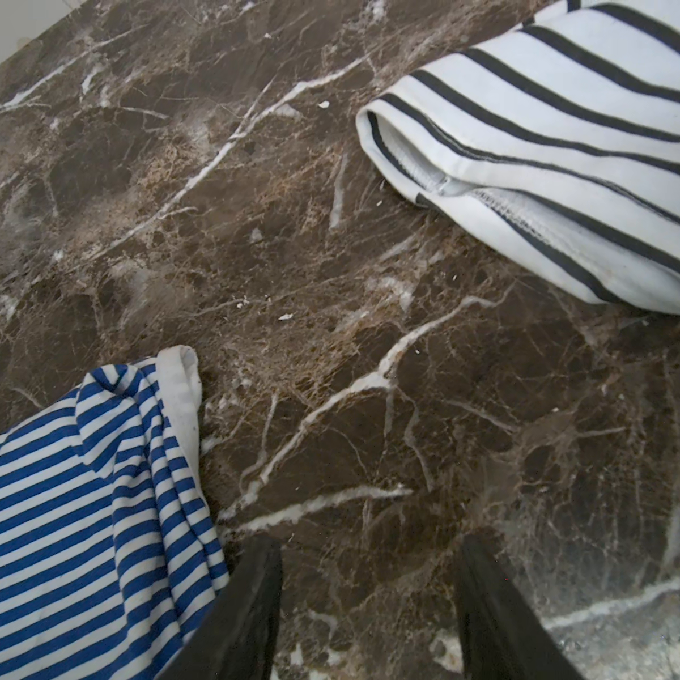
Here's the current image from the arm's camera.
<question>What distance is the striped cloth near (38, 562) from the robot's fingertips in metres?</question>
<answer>0.175 meters</answer>
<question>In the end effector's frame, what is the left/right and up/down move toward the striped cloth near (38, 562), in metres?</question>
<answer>0.150 meters left, then 0.075 meters down</answer>
